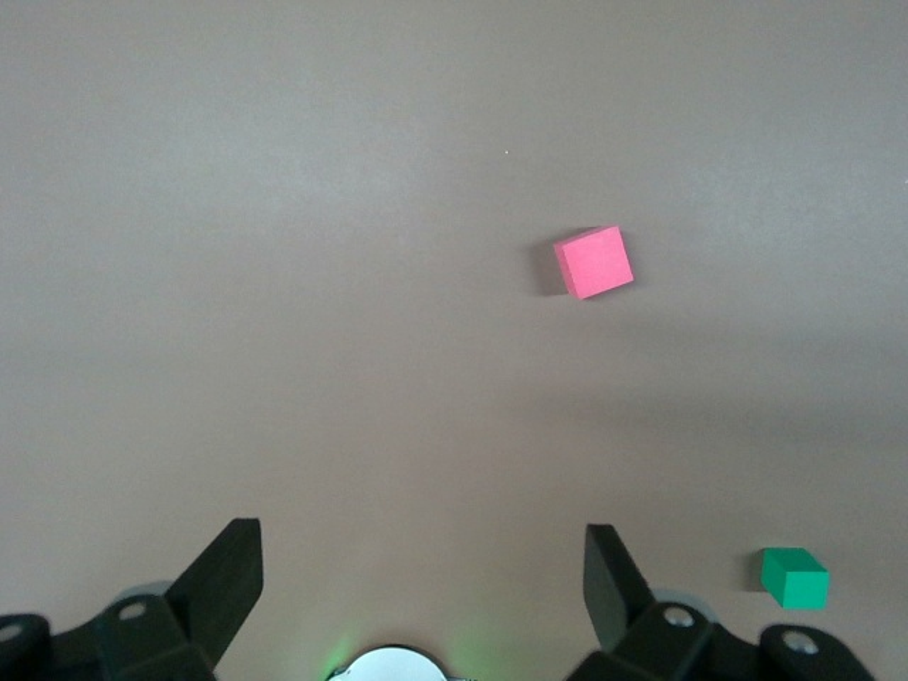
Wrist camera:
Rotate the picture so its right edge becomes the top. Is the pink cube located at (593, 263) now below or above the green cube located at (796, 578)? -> Below
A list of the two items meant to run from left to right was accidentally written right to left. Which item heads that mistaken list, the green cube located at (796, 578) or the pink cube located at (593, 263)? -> The green cube
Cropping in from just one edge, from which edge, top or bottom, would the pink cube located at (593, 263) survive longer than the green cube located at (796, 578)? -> Bottom
